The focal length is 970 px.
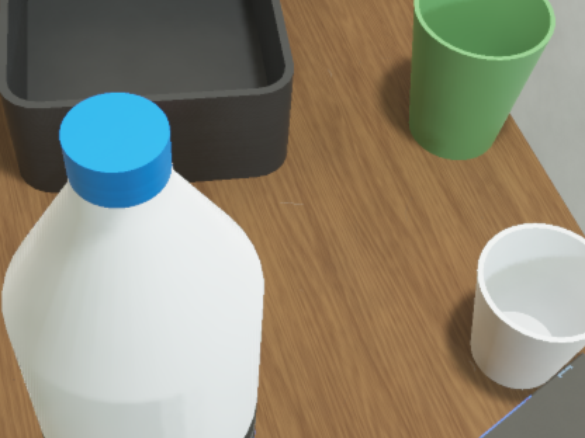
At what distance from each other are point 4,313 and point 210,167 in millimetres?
338

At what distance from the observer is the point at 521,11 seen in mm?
653

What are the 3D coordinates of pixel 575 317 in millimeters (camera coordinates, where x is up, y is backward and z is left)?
(-59, -574, -170)

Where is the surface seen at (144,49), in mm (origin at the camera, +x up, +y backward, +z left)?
(127, -734, 111)

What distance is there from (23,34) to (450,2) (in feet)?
1.001

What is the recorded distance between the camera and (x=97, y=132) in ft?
0.894

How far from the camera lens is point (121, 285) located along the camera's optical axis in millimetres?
291

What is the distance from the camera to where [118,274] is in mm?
290

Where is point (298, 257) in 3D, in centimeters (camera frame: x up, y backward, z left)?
(-2.5, -63.1, -0.4)

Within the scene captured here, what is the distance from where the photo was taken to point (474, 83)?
0.615 m

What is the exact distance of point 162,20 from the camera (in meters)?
0.755

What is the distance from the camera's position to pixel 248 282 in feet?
1.073

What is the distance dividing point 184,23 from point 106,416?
0.487 metres

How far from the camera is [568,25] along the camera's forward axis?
1136 millimetres

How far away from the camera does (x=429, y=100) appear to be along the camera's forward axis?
0.650m
